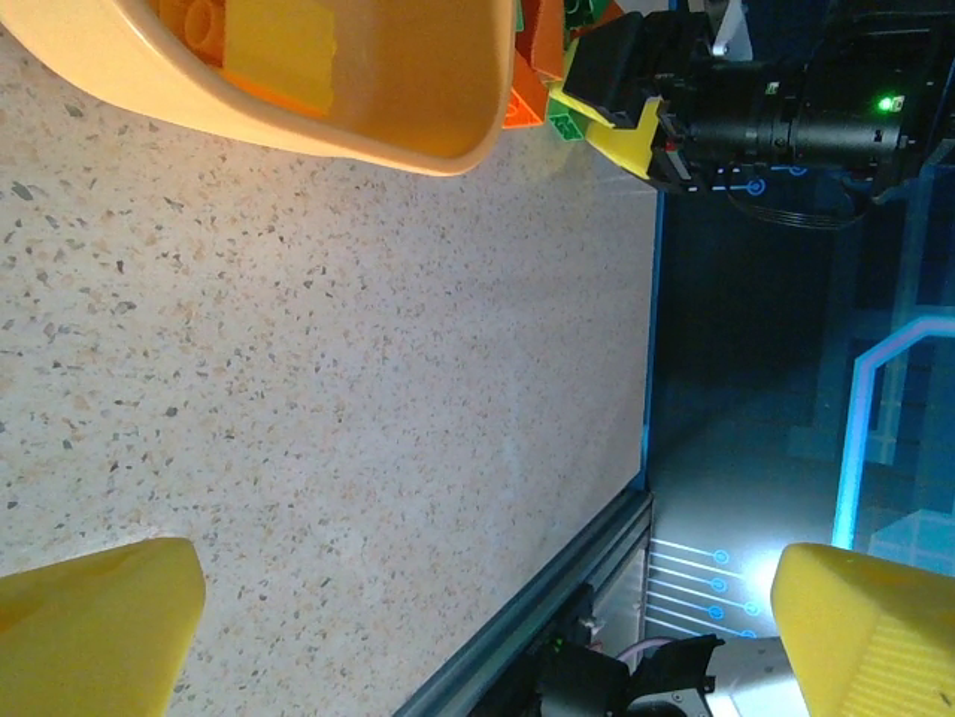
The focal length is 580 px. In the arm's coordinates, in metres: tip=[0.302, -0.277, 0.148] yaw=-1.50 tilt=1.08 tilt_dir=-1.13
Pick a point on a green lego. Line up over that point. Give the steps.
Green lego: at (564, 120)
Going straight down, the gripper lands at: (67, 443)
Offset right in the image ≈ 0.309 m
Offset up in the image ≈ 0.148 m
Image right, in the arm's axes = (cos(yaw), sin(yaw)) = (cos(-1.50), sin(-1.50)) = (0.071, -0.997)
Image up, in the arm's axes = (-sin(yaw), cos(yaw)) = (0.997, 0.071)
Move = offset right × image right + offset up × image up = 0.309 × (0.071, -0.997) + 0.148 × (0.997, 0.071) = (0.169, -0.298) m
New position = tip + move = (0.302, -0.277) + (0.169, -0.298) = (0.471, -0.575) m
Length of the move = √(0.169² + (-0.298)²) = 0.343 m
Lined up before the move (within 0.02 m)? 0.343 ≥ 0.02, so no
